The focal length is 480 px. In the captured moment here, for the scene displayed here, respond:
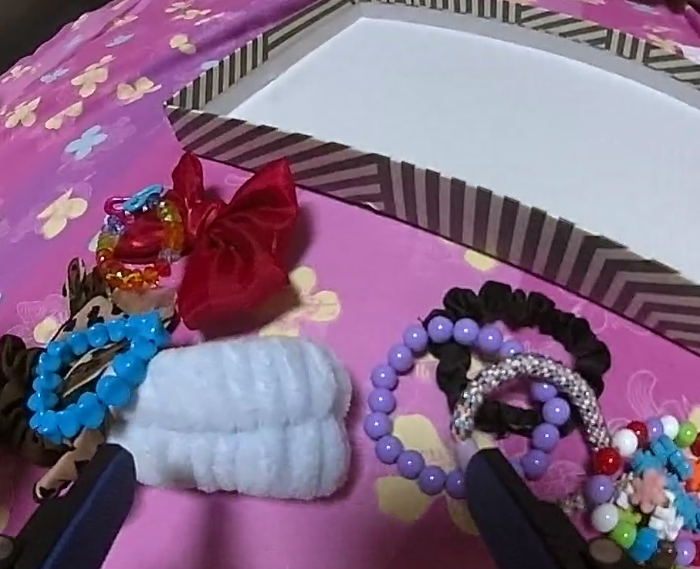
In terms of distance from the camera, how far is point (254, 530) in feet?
0.46

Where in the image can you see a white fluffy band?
[241, 421]

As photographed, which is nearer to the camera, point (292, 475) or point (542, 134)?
point (292, 475)

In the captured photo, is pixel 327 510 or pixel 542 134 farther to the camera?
pixel 542 134

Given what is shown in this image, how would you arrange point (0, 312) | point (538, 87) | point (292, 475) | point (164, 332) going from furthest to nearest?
point (538, 87) → point (0, 312) → point (164, 332) → point (292, 475)

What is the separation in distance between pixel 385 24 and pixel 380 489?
365mm

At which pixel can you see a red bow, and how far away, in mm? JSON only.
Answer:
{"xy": [241, 251], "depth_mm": 194}

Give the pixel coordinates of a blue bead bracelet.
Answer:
(86, 382)

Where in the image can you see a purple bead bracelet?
(395, 413)

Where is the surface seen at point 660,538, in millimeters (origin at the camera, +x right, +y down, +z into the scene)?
(102, 76, 110)

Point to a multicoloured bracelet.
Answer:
[665, 490]

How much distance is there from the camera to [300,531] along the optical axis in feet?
0.46

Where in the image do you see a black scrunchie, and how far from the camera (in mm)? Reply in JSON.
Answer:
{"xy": [534, 320], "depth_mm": 173}

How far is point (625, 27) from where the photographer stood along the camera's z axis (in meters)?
0.36

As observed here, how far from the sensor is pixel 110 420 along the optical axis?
13.1 cm

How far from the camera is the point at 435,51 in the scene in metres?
0.32

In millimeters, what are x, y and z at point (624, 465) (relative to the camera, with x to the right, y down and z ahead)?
(93, 57, 129)

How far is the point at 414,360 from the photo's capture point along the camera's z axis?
175mm

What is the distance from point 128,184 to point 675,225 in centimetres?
31.5

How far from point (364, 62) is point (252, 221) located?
190 mm

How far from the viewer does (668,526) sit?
0.11 metres

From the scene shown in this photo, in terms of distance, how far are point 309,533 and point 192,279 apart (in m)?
0.11

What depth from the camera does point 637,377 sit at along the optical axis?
0.16m
